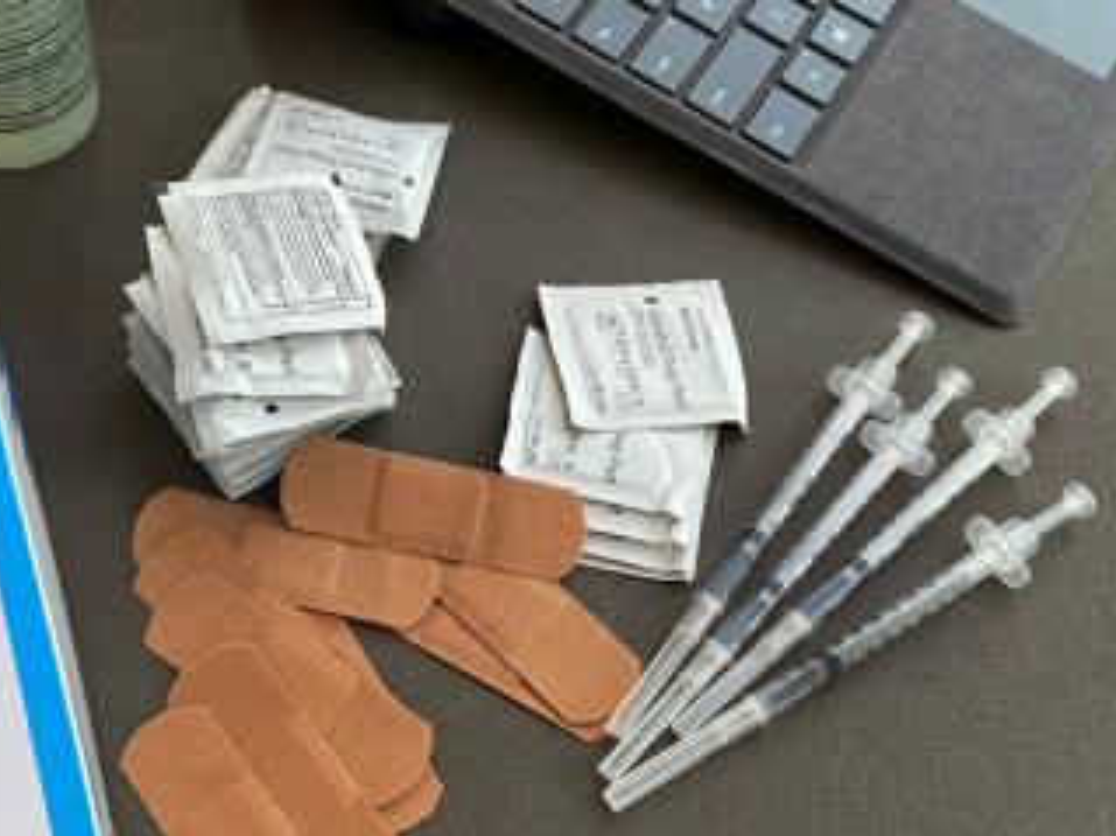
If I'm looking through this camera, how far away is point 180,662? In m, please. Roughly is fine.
0.53 m

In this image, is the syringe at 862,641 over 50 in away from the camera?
no

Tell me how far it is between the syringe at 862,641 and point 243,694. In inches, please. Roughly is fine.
5 in

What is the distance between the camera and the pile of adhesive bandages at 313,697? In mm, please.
531 mm

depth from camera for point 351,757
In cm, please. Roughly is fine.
52 cm

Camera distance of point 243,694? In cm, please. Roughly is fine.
53 cm

